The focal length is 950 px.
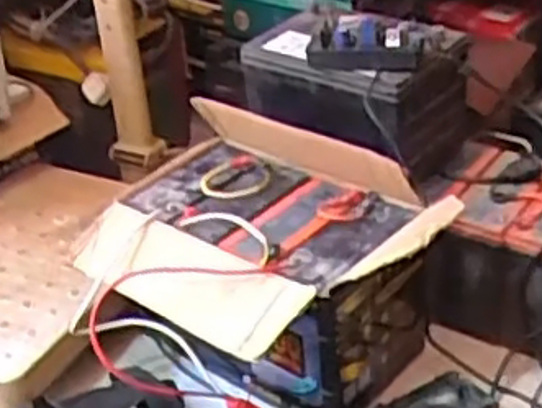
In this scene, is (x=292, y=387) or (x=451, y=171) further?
(x=451, y=171)

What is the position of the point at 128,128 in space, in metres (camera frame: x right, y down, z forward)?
(-0.207, -0.109, 1.369)

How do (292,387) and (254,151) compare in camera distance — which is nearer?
(292,387)

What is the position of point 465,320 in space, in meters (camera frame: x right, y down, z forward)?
(0.235, 0.139, 1.169)

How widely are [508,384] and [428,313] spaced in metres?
0.12

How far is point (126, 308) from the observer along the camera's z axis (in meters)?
1.05

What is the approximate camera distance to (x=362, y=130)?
1.14m

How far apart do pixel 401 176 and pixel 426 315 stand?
9.09 inches

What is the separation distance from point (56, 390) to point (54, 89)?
0.56 metres

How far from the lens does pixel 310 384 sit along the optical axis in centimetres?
103.3

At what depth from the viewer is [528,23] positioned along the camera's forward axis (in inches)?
57.23

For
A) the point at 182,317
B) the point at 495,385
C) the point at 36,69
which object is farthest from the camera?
the point at 36,69

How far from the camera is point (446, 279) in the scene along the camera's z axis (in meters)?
1.15

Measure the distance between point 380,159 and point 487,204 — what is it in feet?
0.58

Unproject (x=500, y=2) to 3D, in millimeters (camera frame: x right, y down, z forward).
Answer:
(354, -311, 1461)

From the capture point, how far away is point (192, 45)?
1553 millimetres

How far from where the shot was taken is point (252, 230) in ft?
3.41

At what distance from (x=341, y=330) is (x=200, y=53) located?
675mm

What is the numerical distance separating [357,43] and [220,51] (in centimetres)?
45.8

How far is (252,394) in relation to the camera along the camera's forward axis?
1.12 metres

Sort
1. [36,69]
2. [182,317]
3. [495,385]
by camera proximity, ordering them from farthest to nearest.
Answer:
1. [36,69]
2. [495,385]
3. [182,317]

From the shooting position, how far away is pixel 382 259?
0.94m

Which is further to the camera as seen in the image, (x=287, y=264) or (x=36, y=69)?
(x=36, y=69)
